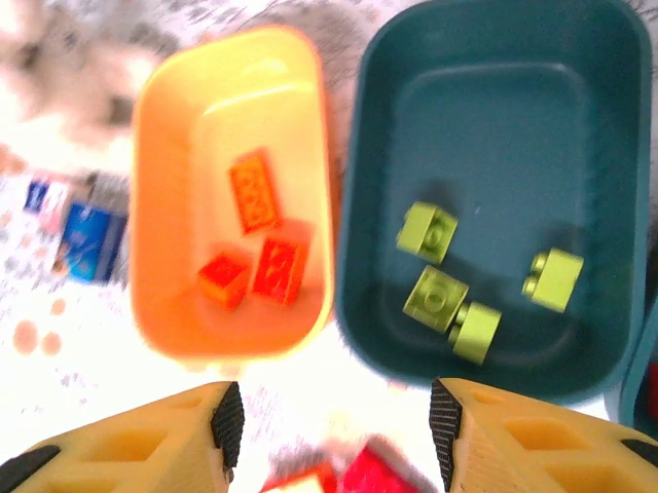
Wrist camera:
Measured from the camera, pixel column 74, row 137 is 34.3 cm away.
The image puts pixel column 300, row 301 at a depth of 32.4 cm.
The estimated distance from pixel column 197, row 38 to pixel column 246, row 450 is 39.1 cm.
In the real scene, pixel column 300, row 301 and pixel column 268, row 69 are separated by 19.6 cm, point to point.
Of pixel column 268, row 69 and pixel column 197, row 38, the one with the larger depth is pixel column 197, row 38.
